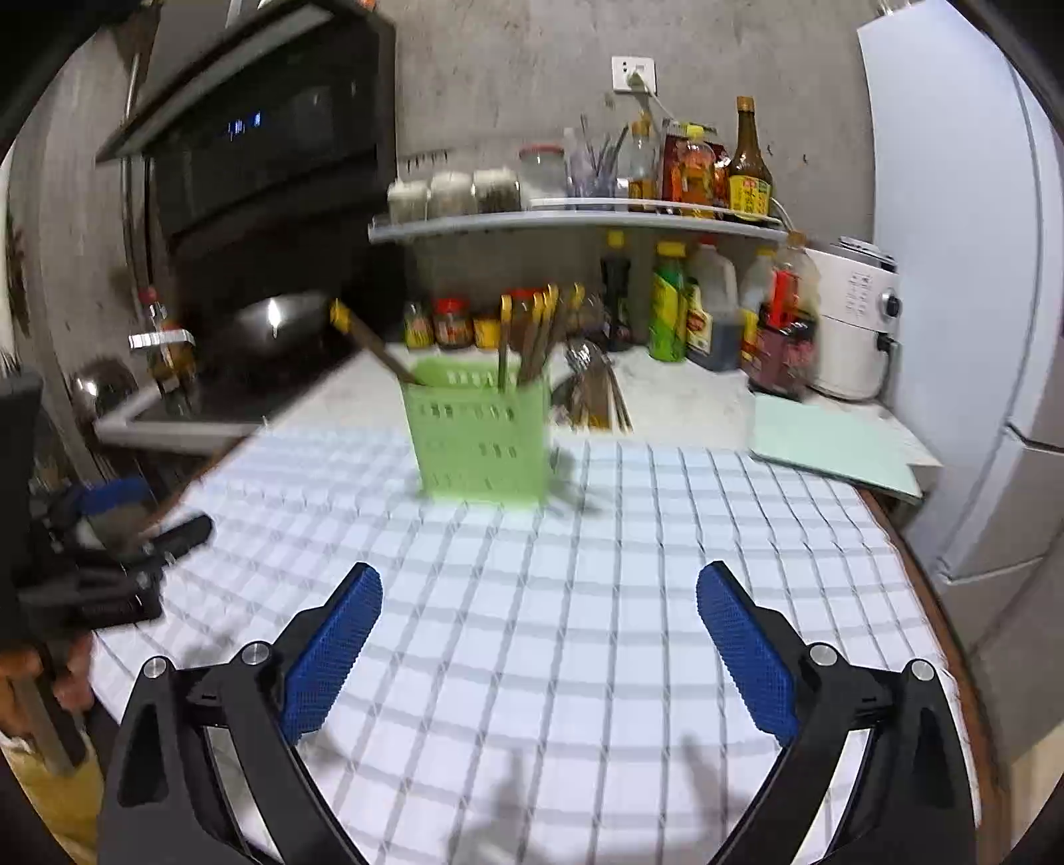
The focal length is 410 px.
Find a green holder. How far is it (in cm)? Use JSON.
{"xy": [482, 446], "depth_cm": 39.0}
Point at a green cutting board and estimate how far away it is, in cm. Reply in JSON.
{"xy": [832, 442], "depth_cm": 48.3}
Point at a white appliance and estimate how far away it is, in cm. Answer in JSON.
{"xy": [858, 277], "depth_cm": 49.0}
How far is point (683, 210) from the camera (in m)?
0.601
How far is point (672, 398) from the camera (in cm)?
62.9
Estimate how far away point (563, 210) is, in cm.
63.5
